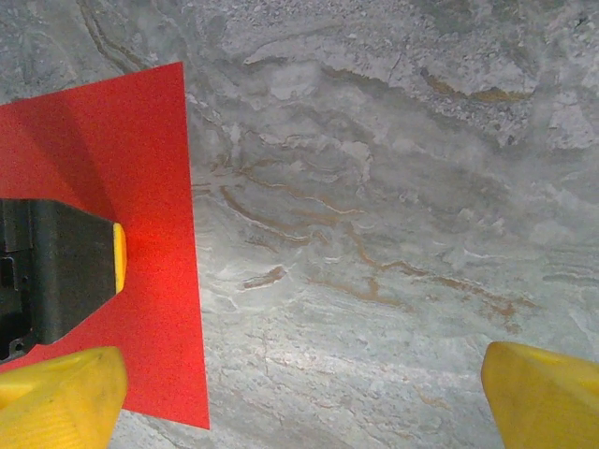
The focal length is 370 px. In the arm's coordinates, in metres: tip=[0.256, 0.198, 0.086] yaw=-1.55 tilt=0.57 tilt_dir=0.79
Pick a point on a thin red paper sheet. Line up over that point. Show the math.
Thin red paper sheet: at (100, 147)
Spot straight below the gripper: (370, 298)
Offset right in the image ~ -0.155 m
Offset up in the image ~ 0.078 m
Image right, in the arm's axes = (cos(yaw), sin(yaw)) = (cos(-1.55), sin(-1.55)) = (0.021, -1.000)
Image up, in the arm's axes = (-sin(yaw), cos(yaw)) = (1.000, 0.021)
Move = offset right * image right + offset up * image up = -0.155 * (0.021, -1.000) + 0.078 * (1.000, 0.021) = (0.075, 0.157) m
Target = tip + move = (0.256, 0.198) + (0.075, 0.157) = (0.331, 0.355) m
Length of the move = sqrt(0.075**2 + 0.157**2) = 0.174 m
Lined up to begin with (within 0.02 m)? 0.174 >= 0.02, so no
